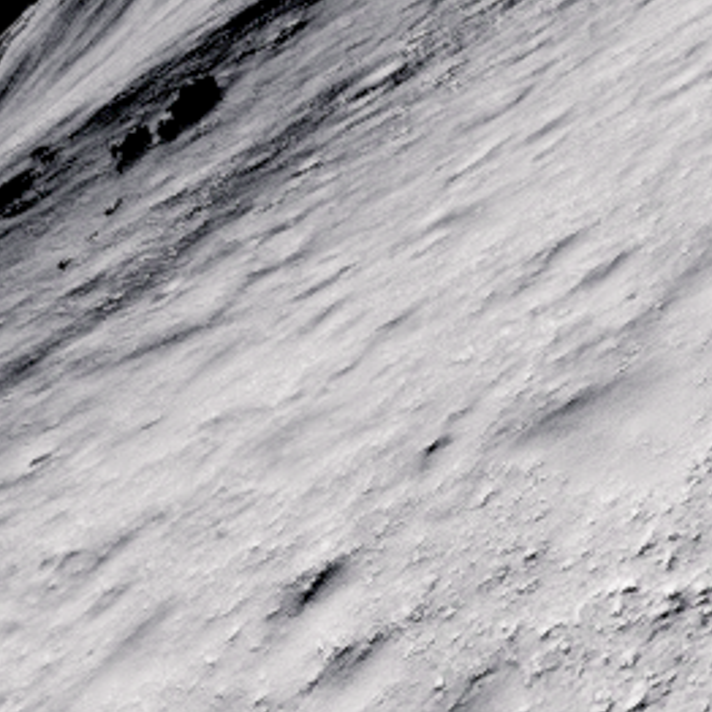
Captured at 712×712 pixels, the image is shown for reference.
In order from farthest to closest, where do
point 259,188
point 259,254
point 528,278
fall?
point 259,188, point 259,254, point 528,278

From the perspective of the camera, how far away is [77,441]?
1420cm

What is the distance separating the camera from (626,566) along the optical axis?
4.85 metres

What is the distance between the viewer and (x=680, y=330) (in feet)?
20.9

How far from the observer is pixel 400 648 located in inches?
223

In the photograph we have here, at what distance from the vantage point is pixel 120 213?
25921 mm

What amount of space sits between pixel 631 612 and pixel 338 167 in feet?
49.2

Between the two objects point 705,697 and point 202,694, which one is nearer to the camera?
point 705,697

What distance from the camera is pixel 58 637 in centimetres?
922

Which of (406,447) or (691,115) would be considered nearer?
(406,447)

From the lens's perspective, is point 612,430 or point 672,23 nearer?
point 612,430

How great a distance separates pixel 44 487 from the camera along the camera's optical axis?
1336cm

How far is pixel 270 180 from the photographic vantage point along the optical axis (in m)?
20.6

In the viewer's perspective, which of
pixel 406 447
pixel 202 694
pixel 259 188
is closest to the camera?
pixel 202 694

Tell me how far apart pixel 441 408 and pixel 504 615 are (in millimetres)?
2815

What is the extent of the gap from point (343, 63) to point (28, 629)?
1947cm

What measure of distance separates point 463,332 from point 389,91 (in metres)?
13.5

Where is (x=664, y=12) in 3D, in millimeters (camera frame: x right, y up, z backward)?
(4871, 5397, -13101)

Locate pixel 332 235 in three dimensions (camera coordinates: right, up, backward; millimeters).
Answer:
(-314, 2084, -15160)

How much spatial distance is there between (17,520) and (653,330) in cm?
972

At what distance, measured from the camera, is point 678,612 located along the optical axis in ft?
14.2

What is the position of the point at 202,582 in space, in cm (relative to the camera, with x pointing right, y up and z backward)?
(-134, -206, -815)

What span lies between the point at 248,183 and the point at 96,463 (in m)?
10.3
